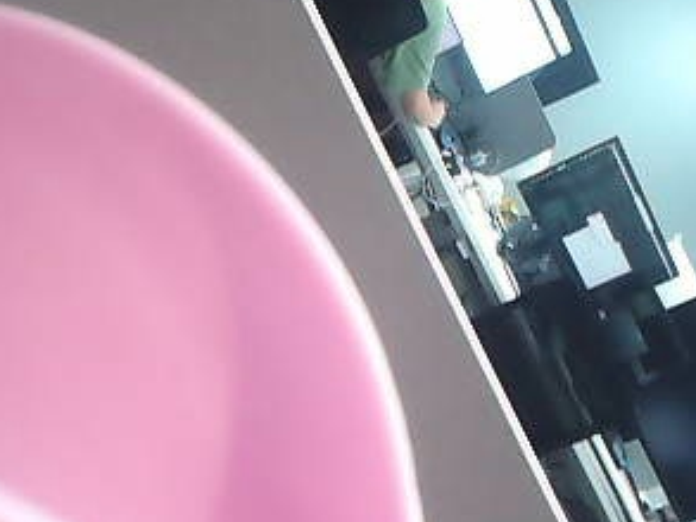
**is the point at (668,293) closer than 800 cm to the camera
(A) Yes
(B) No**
A

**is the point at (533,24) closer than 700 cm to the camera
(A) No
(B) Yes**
B

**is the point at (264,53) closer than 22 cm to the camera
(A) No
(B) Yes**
A

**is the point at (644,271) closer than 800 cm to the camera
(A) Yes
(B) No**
A

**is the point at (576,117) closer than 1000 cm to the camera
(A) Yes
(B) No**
A

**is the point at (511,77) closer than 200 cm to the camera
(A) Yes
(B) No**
B

